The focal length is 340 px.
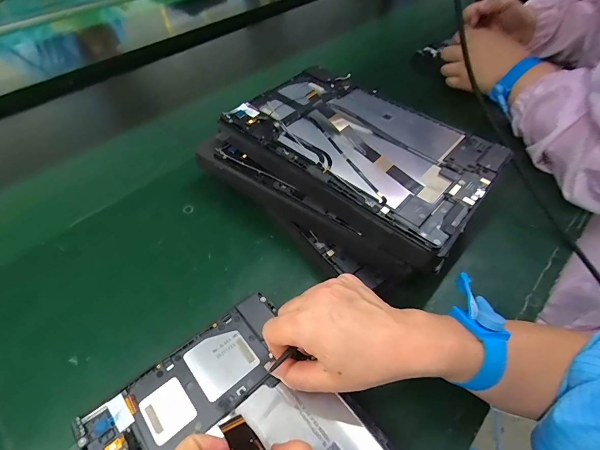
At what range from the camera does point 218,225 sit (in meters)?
0.352

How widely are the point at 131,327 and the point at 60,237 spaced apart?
13.9 centimetres

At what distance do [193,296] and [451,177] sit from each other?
0.249m

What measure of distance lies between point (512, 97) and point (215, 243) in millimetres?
427

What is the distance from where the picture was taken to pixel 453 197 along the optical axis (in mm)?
270

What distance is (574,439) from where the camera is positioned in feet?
0.595

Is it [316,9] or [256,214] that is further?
[316,9]

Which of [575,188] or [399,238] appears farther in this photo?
[575,188]

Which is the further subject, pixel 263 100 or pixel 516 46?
pixel 516 46

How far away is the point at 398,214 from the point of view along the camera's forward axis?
10.12 inches

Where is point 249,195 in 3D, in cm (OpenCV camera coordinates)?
(-5.2, -3.0, 34.2)

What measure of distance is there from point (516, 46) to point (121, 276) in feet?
1.819

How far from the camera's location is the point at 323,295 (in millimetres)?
207

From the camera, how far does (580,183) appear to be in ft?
1.149

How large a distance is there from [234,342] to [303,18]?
1.403 m

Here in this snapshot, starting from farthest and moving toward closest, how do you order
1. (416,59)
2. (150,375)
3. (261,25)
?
(261,25), (416,59), (150,375)

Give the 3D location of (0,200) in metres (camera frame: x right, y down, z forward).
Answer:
(-0.374, -0.030, 0.419)

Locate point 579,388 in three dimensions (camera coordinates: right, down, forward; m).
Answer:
(0.166, 0.097, 0.199)

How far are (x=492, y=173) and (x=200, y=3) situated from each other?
1.202m

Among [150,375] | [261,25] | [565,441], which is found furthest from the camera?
[261,25]

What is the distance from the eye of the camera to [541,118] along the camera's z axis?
40.2 cm

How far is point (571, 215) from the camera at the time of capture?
36.4cm

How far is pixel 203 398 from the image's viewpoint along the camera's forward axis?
229mm
